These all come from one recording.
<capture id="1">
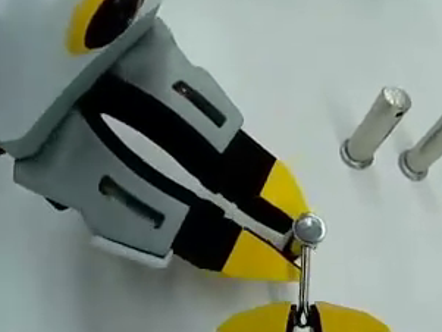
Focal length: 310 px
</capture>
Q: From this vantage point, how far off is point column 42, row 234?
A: ~0.172 metres
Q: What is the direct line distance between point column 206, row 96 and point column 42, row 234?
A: ~0.139 metres
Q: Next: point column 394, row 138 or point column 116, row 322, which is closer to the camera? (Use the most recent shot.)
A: point column 116, row 322
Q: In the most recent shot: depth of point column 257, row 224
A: ~0.179 metres
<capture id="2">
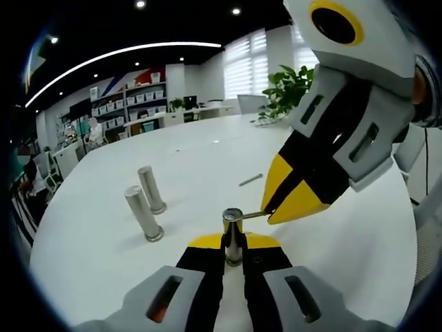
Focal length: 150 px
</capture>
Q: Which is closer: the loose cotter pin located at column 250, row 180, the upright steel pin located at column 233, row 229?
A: the upright steel pin
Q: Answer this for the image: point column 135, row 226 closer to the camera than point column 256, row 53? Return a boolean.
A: true
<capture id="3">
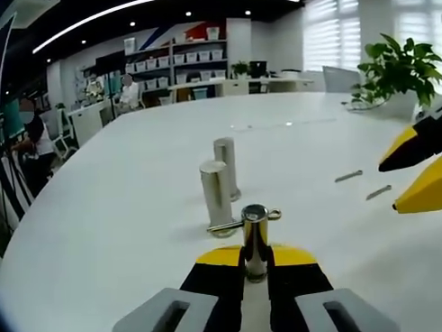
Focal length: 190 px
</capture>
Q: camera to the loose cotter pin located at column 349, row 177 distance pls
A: ~0.208 metres
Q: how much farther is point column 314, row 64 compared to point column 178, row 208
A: ~3.074 metres
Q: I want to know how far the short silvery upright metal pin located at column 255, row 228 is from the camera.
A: ~0.093 metres
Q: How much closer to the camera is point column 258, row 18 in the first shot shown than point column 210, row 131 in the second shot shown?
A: 0.366 metres
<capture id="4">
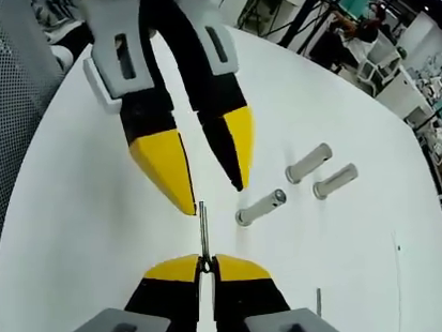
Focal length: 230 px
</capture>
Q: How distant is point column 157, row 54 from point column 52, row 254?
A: ~0.298 metres
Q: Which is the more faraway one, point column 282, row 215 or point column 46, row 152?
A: point column 282, row 215
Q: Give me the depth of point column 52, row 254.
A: ~0.138 metres
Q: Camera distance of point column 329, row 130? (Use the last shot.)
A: ~0.380 metres
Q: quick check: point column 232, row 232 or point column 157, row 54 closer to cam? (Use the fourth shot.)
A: point column 232, row 232
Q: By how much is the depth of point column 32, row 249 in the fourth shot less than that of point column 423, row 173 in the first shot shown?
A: 0.068 metres
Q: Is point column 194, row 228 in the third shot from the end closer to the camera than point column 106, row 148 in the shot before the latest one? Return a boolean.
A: true
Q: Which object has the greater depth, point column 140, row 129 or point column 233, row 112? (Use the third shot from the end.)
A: point column 140, row 129
